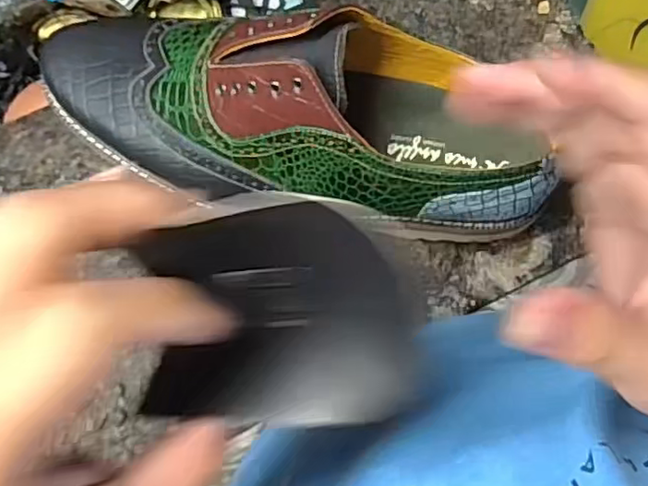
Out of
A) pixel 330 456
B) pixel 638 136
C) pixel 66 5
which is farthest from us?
pixel 66 5

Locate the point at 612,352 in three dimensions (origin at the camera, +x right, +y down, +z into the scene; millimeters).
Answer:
(81, 31, 157)

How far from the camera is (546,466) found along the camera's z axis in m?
0.26

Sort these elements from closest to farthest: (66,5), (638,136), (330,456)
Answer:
(638,136) < (330,456) < (66,5)

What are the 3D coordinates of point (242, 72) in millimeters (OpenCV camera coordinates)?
(-38, -87, 302)

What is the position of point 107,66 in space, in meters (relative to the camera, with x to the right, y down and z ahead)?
(-0.120, -0.104, 0.363)

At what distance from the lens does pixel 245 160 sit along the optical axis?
0.34 metres

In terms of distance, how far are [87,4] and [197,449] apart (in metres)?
0.70

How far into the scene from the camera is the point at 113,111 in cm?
36.4

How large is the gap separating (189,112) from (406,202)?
5.12 inches

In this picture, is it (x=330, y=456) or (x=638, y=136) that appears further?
(x=330, y=456)

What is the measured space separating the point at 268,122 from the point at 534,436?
0.20m

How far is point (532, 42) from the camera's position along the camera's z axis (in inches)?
15.44

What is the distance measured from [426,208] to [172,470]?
178mm

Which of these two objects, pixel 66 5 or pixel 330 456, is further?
pixel 66 5

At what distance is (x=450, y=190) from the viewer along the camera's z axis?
0.31 m

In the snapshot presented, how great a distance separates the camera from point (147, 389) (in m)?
0.23

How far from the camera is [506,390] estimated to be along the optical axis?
0.30 m

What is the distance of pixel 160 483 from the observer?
20.2 cm

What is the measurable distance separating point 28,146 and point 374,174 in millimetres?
270

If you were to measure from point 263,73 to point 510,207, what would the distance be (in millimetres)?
147

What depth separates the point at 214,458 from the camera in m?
0.21
